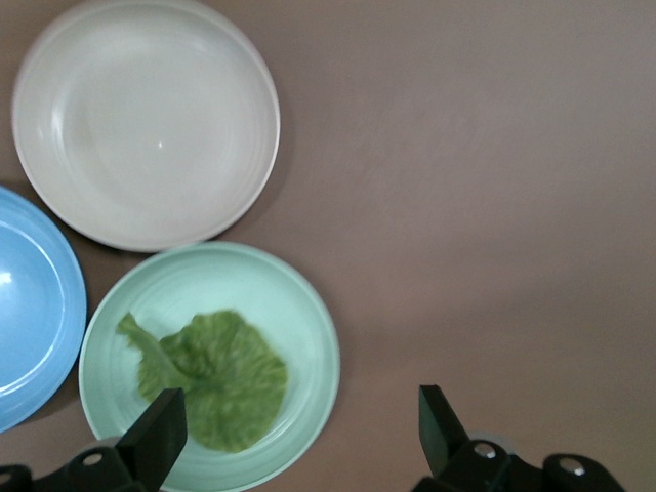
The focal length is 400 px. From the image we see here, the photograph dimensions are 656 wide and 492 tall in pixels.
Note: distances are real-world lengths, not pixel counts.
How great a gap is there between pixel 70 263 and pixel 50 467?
17.1 cm

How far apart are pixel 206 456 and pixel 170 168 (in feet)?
0.780

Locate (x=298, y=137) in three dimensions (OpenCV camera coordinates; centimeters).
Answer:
(-2.7, -9.5, 34.4)

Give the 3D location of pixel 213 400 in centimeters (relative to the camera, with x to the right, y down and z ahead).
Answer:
(-9.4, 12.3, 31.8)

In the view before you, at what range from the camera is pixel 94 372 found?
30.4cm

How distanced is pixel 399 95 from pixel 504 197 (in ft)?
0.439

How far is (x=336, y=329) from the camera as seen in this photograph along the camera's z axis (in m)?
0.347

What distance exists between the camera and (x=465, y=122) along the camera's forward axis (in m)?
0.360

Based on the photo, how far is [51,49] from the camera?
0.982 feet

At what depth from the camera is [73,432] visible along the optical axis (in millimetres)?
323

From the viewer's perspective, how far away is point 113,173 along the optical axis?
0.319 meters

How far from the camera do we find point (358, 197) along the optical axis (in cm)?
35.0

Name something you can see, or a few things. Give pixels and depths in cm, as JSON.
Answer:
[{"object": "blue plate", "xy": [32, 309], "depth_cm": 31.6}, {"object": "cream plate", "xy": [144, 124], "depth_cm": 32.2}, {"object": "dark green lettuce", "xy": [217, 380], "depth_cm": 32.0}, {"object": "mint plate", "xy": [308, 330], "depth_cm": 32.1}]

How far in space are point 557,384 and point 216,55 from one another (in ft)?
1.374

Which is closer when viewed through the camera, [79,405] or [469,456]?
[469,456]

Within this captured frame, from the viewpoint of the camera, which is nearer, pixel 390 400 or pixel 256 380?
pixel 256 380

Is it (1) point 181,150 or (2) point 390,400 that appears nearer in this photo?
(1) point 181,150

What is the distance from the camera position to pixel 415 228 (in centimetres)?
35.5
